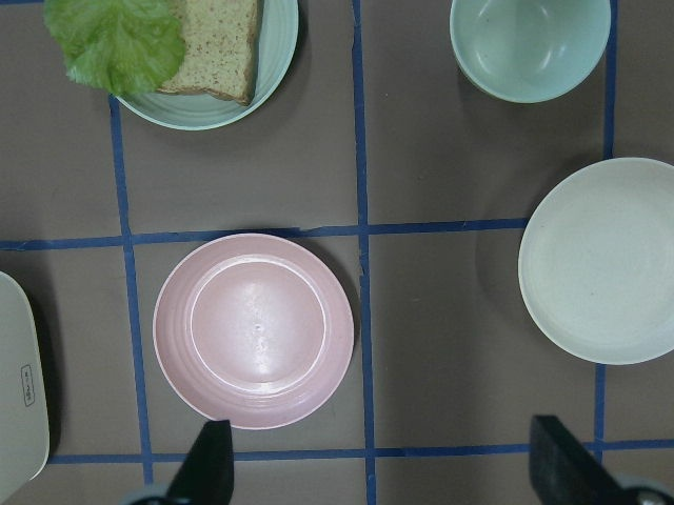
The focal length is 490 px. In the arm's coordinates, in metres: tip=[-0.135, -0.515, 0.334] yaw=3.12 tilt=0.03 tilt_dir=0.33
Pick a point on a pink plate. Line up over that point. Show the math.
Pink plate: pixel (254, 321)
Going straight down, the gripper lands at: (362, 271)
Gap right in the image ≈ -0.113 m
Gap up in the image ≈ -0.052 m
Image right, in the arm's axes = (cos(yaw), sin(yaw)) = (cos(3.12), sin(3.12)) = (-1.000, 0.022)
Image up, in the arm's axes = (-sin(yaw), cos(yaw)) = (-0.022, -1.000)
Move = gap right * image right + gap up * image up = -0.113 * (-1.000, 0.022) + (-0.052) * (-0.022, -1.000) = (0.114, 0.050) m
Target = tip + move = (-0.135, -0.515) + (0.114, 0.050) = (-0.021, -0.465) m
Distance to move = sqrt(0.114^2 + 0.050^2) = 0.124 m
Lined up already (within 0.02 m)? 0.124 >= 0.02, so no
